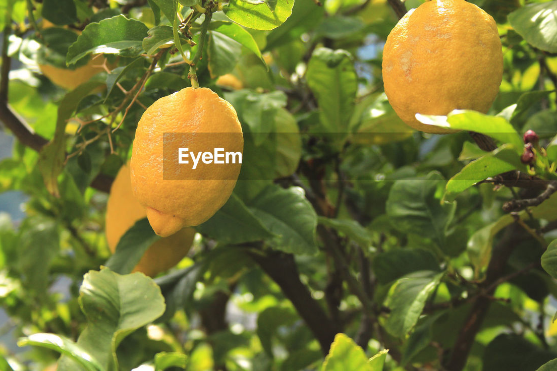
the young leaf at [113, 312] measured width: 4.6 cm
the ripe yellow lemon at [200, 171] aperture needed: 6.4 cm
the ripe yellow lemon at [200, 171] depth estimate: 41.9 cm
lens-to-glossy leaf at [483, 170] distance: 40.0 cm
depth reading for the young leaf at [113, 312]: 49.1 cm
